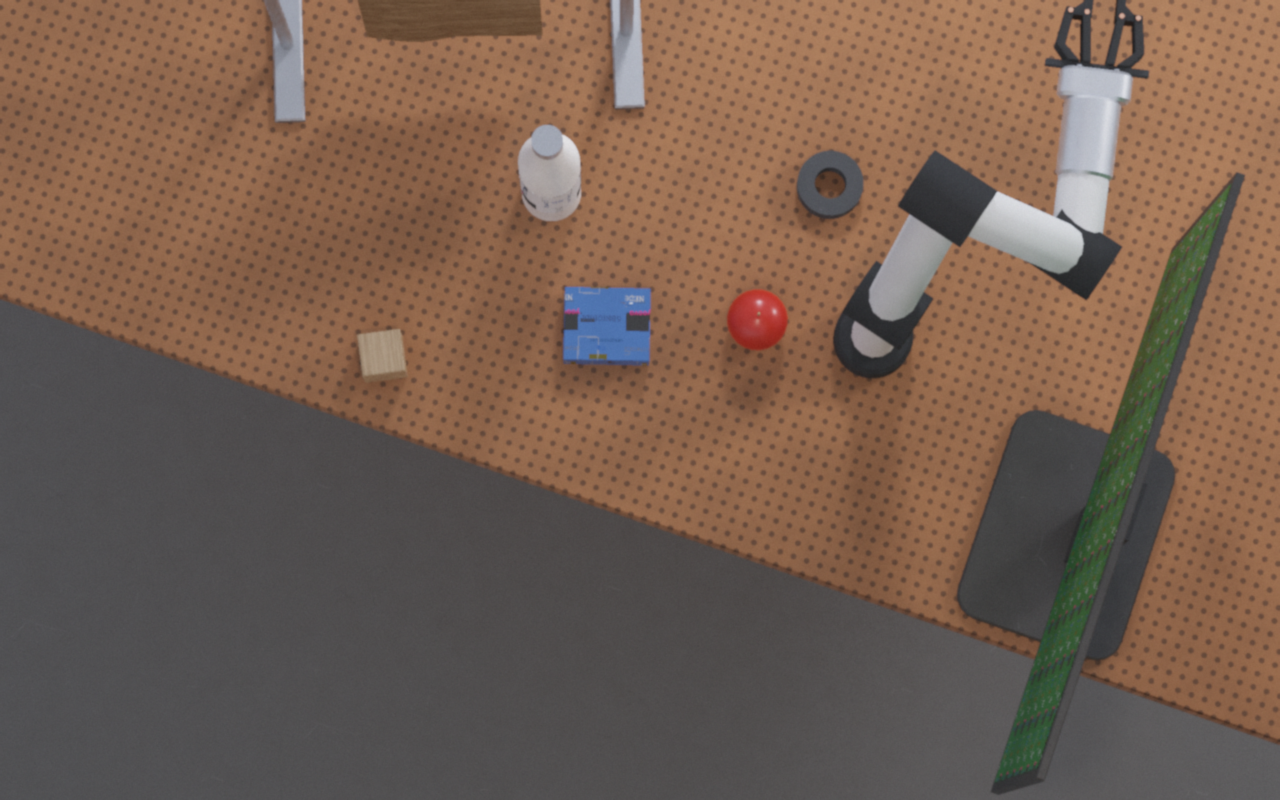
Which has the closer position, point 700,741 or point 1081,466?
point 1081,466

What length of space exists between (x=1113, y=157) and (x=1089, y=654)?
544 mm

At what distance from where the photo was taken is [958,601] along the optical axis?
332.8cm

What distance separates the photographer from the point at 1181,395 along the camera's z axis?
336.9 centimetres

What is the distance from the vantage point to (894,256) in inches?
119.44

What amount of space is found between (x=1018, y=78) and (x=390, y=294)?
67.3 cm

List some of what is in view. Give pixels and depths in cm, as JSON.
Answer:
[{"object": "box", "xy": [606, 326], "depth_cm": 334.7}, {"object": "bottle", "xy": [550, 174], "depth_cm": 322.6}]

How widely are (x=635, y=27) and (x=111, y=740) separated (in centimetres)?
120.6

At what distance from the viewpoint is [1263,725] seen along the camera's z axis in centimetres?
332.0

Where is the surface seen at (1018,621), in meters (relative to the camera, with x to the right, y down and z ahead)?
(0.374, 0.219, 3.324)

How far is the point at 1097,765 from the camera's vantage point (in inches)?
160.24

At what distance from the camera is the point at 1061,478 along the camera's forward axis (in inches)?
131.71

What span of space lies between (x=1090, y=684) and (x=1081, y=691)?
1.4 centimetres

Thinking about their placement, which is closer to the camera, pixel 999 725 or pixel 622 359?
pixel 622 359

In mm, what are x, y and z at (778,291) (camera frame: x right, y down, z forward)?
(139, -109, 3382)

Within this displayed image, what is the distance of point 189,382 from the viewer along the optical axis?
4131mm

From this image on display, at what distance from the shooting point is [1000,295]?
338.3cm
